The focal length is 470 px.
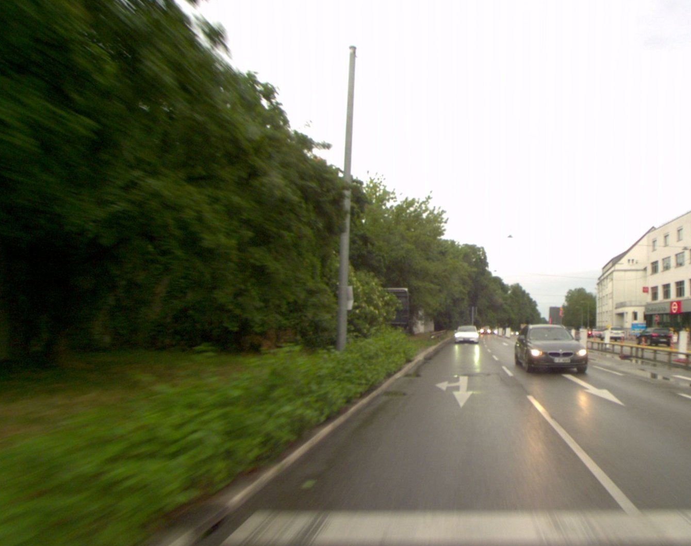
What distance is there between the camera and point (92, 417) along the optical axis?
7.78m

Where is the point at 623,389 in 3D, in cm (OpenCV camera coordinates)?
(665, 273, 983)

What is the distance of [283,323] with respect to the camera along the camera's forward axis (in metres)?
17.1

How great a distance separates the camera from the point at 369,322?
22617 mm

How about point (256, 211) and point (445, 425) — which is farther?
point (256, 211)

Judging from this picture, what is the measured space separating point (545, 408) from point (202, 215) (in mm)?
7226

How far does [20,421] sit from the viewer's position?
7.55m

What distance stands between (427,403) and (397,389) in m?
2.32

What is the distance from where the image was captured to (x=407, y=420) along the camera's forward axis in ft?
25.3

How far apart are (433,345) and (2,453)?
25.8 meters

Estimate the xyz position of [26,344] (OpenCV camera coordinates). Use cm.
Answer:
(-740, 186, 1353)

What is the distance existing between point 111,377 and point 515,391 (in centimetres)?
886

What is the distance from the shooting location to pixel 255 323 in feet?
49.9

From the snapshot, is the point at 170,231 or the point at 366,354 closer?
the point at 170,231

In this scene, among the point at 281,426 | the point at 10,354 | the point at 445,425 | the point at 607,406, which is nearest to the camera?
the point at 281,426

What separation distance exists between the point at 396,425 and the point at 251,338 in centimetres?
913

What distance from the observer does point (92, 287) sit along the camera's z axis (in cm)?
1203

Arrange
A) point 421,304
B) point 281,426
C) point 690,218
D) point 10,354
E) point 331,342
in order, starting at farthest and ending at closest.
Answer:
point 690,218 → point 421,304 → point 331,342 → point 10,354 → point 281,426

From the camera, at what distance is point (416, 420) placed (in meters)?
7.62

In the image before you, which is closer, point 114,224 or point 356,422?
point 356,422

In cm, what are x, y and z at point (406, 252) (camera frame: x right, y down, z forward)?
(449, -138, 3269)

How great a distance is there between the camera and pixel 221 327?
15672mm

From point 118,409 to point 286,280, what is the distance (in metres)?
3.77
